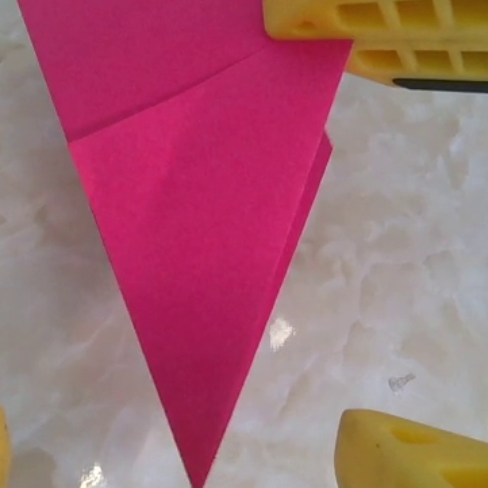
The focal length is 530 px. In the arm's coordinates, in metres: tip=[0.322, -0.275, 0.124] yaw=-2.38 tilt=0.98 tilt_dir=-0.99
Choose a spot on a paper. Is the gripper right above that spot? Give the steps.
Paper: at (199, 208)
Going straight down, the gripper lands at: (91, 480)
Error right in the picture ≈ 0.009 m
Error up in the picture ≈ 0.053 m
Picture right, in the arm's axes = (cos(yaw), sin(yaw)) = (cos(-2.38), sin(-2.38)) = (-0.724, -0.690)
Picture up, in the arm's axes = (-sin(yaw), cos(yaw)) = (0.690, -0.724)
Move = error right × picture right + error up × picture up = 0.009 × (-0.724, -0.690) + 0.053 × (0.690, -0.724) = (0.030, -0.045) m
Goal = tip + move = (0.322, -0.275) + (0.030, -0.045) = (0.352, -0.320) m
Length of the move = √(0.030² + (-0.045)²) = 0.054 m
Lined up (within 0.02 m)? 0.054 ≥ 0.02, so no
